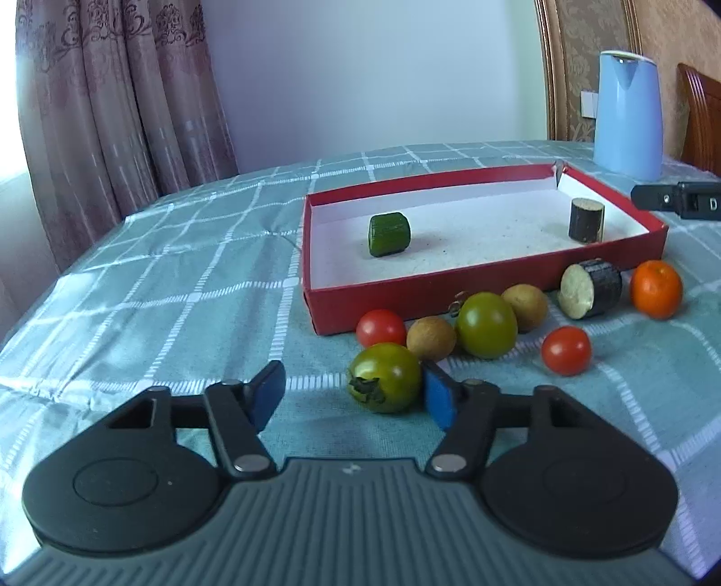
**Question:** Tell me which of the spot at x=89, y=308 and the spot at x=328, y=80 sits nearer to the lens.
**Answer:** the spot at x=89, y=308

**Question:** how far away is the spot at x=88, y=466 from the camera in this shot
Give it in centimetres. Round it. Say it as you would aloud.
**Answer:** five centimetres

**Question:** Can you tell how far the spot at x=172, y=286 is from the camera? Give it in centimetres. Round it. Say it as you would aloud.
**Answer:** twenty-nine centimetres

